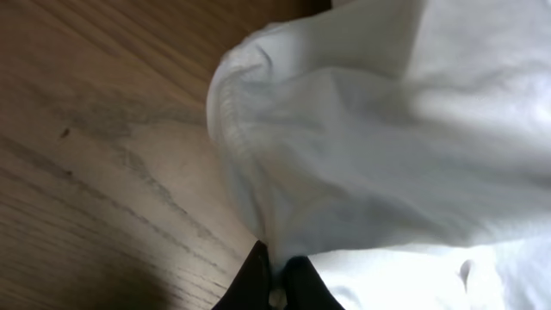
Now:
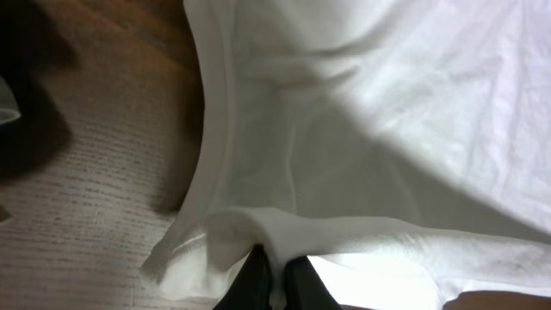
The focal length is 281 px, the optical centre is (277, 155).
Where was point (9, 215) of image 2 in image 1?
out of view
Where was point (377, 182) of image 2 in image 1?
out of view
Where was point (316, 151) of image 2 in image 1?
out of view
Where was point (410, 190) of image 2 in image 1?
out of view
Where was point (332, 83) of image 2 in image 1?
out of view
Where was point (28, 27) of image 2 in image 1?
out of view
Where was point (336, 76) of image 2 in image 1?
out of view
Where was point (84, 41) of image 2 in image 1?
out of view
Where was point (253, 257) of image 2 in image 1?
on the gripper
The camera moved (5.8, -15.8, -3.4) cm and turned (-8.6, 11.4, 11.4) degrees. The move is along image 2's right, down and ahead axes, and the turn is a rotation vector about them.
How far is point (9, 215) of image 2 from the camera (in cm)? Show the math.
Match in image 1: out of view, so can't triangulate
Estimated depth ≈ 15.4 cm
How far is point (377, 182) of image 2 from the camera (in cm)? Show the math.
Match in image 1: out of view, so can't triangulate
Estimated depth ≈ 23.1 cm
